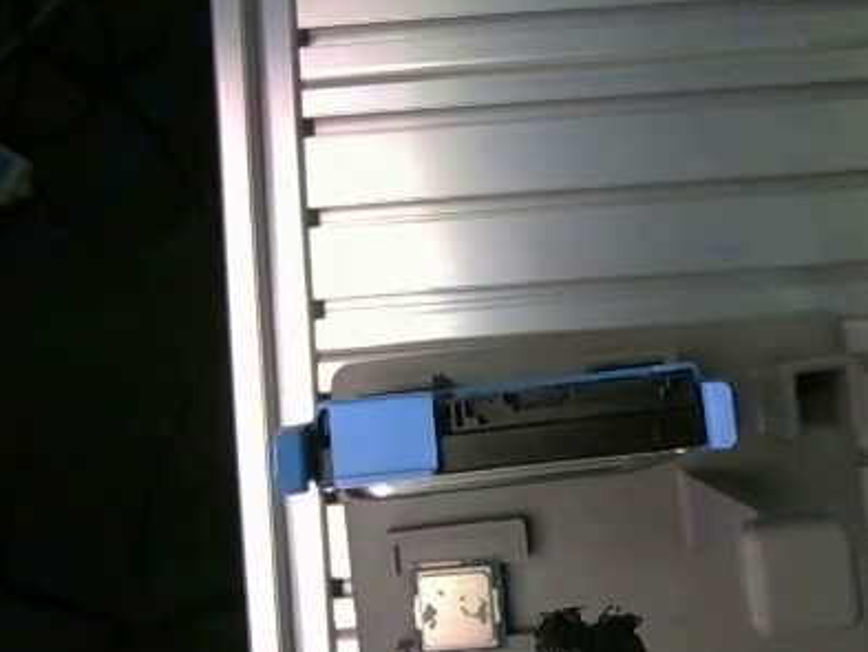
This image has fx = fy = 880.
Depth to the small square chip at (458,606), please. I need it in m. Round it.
It's roughly 0.35 m from the lens.
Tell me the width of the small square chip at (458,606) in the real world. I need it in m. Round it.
0.04 m or so.
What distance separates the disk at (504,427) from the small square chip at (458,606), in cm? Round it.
Looks like 16 cm.
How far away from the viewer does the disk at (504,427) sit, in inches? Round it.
The disk at (504,427) sits about 9 in away.
